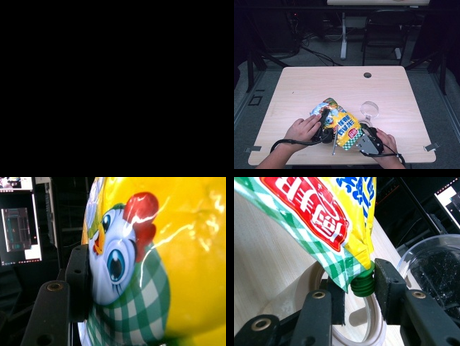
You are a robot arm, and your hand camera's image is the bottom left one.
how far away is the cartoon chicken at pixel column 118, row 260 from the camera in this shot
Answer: roughly 7.1 centimetres
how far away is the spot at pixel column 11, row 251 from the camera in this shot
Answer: roughly 171.7 centimetres
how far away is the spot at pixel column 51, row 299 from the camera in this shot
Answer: roughly 7.1 centimetres
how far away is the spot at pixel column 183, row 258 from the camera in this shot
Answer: roughly 5.1 centimetres
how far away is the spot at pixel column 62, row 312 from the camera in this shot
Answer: roughly 6.4 centimetres
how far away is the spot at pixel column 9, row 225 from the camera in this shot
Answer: roughly 167.2 centimetres
